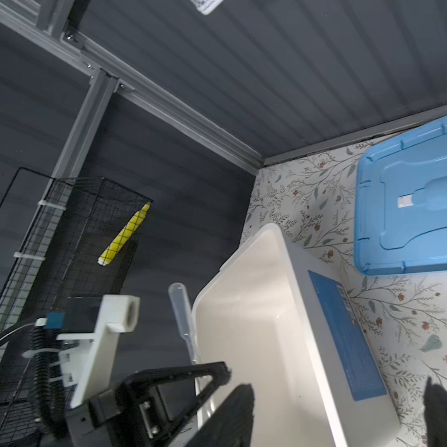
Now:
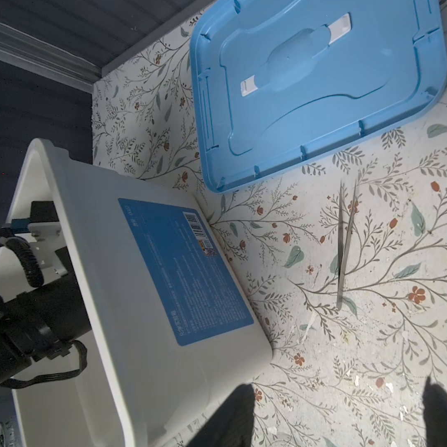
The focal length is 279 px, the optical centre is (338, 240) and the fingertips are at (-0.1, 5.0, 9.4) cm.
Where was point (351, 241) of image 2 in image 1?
out of view
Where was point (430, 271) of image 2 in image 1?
out of view
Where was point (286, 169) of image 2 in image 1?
[433, 270]
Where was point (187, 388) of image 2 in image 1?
[358, 440]
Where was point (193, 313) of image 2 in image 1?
[356, 374]
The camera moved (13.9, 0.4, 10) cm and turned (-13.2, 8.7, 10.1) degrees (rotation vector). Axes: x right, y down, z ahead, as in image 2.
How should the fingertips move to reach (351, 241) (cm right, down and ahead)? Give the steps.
Same point in image 1: out of view, so can't triangulate
Depth ≈ 30.0 cm
Right of the camera = (x - centre x) × depth / focal length = (351 - 338) × 30.0 / 279 = 1.4 cm
Down from the camera = (y - centre y) × depth / focal length = (241 - 240) × 30.0 / 279 = 0.1 cm
Offset = (right, down, depth) - fingertips = (1.4, 0.1, 30.0) - (-0.1, 5.0, 9.4) = (1.5, -4.9, 20.6) cm
Would the fingertips close on that exact spot? no
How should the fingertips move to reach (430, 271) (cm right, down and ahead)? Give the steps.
Same point in image 1: out of view, so can't triangulate
Depth ≈ 25.9 cm
Right of the camera ≈ 8.6 cm
Down from the camera ≈ 2.7 cm
Offset = (right, down, depth) - fingertips = (8.6, 2.7, 25.9) - (-0.1, 5.0, 9.4) = (8.7, -2.3, 16.5) cm
Would the fingertips close on that exact spot? no
